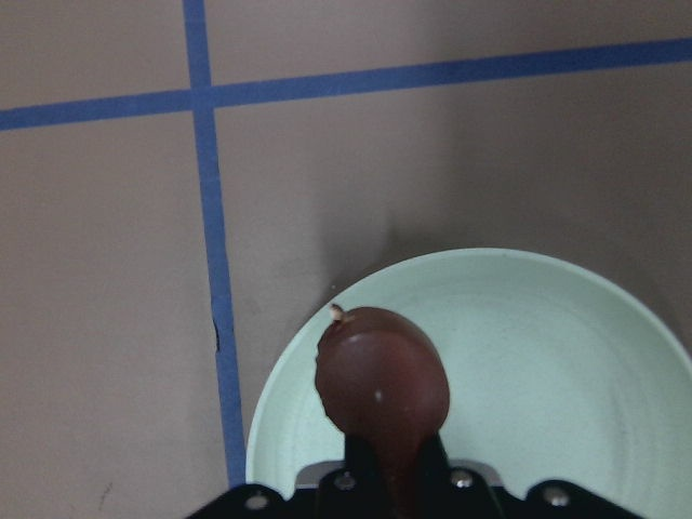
**Question:** Please verify whether the lens is less than 33 cm from pixel (x=659, y=52). (yes/no)
**Answer:** Yes

**Question:** Estimate the distance between the camera and pixel (x=643, y=411). No need to be exact. Reply in plain English.
**Answer:** About 22 cm.

**Question:** Are the camera and pixel (x=616, y=199) separated by more than 40 cm? (yes/no)
**Answer:** No

**Question:** Camera-to-pixel (x=507, y=167) range? No need to be exact. Reply in plain English.
**Answer:** Depth: 22 cm.

